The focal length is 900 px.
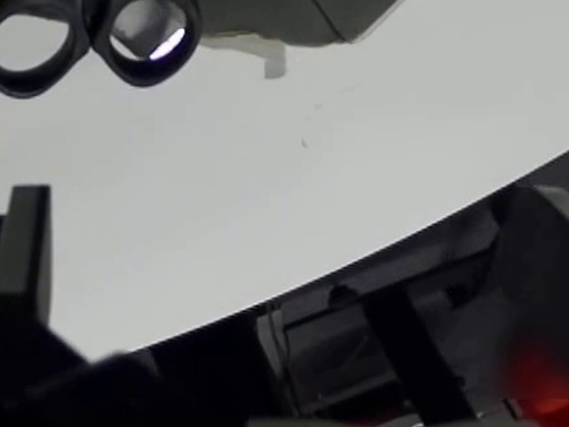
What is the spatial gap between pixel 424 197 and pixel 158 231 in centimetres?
22.0

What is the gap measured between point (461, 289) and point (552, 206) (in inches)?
125.83

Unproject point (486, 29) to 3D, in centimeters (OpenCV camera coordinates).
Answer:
(10.5, -9.9, 50.5)

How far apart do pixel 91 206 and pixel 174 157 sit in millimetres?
53

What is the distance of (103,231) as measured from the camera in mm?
512

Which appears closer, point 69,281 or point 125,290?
point 69,281

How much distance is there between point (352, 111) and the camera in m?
0.52

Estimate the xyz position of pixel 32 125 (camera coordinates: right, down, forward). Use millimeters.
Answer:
(-113, -39, 393)

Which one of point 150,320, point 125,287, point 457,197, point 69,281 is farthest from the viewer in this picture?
point 457,197

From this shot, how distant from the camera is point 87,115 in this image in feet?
1.33

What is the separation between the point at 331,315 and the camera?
2.82 metres

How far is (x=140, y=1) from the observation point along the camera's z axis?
191 millimetres

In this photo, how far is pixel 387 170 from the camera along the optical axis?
0.61 metres

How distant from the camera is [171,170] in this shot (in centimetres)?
48.7

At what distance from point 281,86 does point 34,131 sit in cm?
13.0

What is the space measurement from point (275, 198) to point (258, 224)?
0.094 ft

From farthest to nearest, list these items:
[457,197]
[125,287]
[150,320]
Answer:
[457,197], [150,320], [125,287]

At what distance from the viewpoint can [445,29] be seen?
48.5cm

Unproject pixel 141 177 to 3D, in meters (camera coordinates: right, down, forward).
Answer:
(-0.076, -0.019, 0.478)

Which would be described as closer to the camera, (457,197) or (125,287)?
(125,287)

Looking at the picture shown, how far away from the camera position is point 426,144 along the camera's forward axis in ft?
1.97

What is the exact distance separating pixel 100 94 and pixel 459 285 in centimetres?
294.2

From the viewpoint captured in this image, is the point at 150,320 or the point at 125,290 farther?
the point at 150,320
